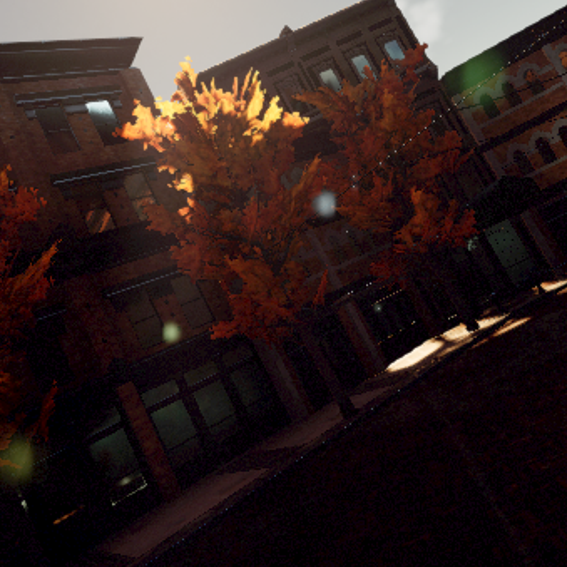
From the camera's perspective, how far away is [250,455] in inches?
628

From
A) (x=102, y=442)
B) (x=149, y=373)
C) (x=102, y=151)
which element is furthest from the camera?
(x=102, y=151)

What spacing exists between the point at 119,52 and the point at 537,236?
59.5 feet

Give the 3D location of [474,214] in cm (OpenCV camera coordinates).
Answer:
(676, -248, 1994)

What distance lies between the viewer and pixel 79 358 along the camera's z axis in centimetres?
1494

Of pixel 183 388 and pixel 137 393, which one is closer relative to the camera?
pixel 137 393

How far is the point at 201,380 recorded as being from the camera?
1674 cm

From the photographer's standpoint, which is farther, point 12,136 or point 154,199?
point 154,199

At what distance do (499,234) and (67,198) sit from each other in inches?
676

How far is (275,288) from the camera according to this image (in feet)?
46.7

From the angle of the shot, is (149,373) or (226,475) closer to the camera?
(226,475)

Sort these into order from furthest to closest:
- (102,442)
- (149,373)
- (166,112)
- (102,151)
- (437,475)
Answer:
(102,151)
(149,373)
(102,442)
(166,112)
(437,475)

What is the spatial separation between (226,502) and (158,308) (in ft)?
23.1

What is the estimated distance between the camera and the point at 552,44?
23.4m

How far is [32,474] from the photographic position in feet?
43.6

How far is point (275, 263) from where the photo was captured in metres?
15.8

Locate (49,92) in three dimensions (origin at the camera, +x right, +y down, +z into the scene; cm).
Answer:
(-785, -636, 1713)

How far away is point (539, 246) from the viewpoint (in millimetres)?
23159

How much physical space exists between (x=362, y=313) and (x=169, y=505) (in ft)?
32.8

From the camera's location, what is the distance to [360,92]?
66.2 ft

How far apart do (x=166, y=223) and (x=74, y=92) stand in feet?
24.6

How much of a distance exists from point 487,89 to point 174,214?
16.4m

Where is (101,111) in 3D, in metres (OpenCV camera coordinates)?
(-6.52, -6.12, 18.40)
